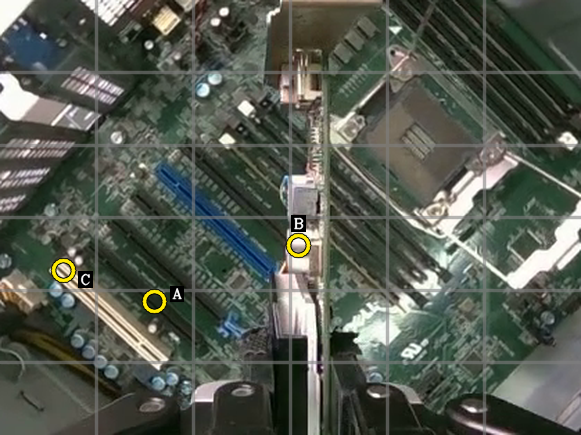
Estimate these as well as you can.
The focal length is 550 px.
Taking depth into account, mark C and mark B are 8.1 inches apart.
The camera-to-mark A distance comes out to 12.5 inches.
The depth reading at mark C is 12.0 inches.
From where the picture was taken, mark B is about 5.9 inches away.
